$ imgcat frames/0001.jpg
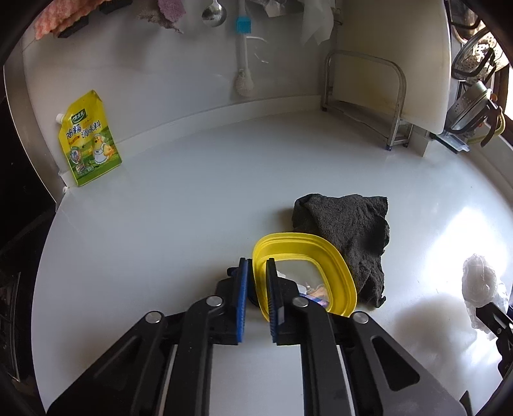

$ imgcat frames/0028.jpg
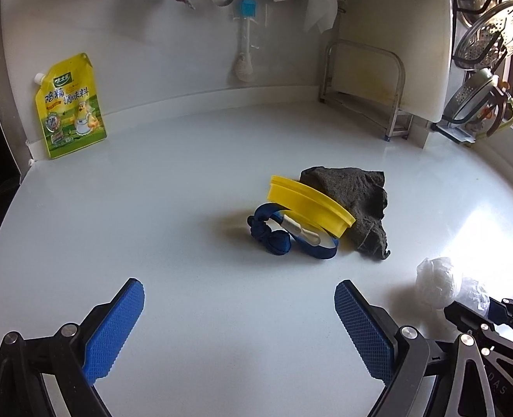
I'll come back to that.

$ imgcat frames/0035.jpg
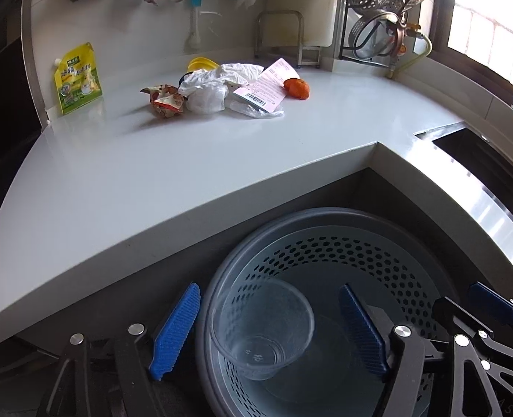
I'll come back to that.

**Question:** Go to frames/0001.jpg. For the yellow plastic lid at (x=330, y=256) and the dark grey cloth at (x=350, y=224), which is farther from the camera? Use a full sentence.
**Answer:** Comparing the dark grey cloth at (x=350, y=224) and the yellow plastic lid at (x=330, y=256), the more distant object is the dark grey cloth.

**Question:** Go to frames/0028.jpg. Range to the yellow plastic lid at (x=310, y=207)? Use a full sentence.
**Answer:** The yellow plastic lid at (x=310, y=207) sits 6 inches from the camera.

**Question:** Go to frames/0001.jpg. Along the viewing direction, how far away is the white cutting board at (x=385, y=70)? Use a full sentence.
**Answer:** The camera's distance to the white cutting board at (x=385, y=70) comes out to 9 inches.

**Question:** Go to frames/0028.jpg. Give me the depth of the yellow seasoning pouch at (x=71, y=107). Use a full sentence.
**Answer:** The distance between the lens and the yellow seasoning pouch at (x=71, y=107) is 12 inches.

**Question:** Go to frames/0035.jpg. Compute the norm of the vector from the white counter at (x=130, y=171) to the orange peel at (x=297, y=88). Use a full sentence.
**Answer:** Measured in 3D, the distance from the white counter at (x=130, y=171) to the orange peel at (x=297, y=88) is 10 inches.

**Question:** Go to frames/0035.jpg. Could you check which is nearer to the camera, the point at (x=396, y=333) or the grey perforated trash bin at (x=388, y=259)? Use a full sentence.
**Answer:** Weighing the point at (x=396, y=333) against the grey perforated trash bin at (x=388, y=259) for camera distance, the nearer is the point at (x=396, y=333).

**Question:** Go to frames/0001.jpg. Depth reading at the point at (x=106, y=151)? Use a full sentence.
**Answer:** The point at (x=106, y=151) has a depth from the camera of 11 inches.

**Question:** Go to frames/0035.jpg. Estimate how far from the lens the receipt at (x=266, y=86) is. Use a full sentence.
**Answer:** From where the picture was taken, the receipt at (x=266, y=86) is about 12 inches away.

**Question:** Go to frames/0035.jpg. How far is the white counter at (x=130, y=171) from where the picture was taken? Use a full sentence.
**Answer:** From the lens, the white counter at (x=130, y=171) is about 7 inches away.

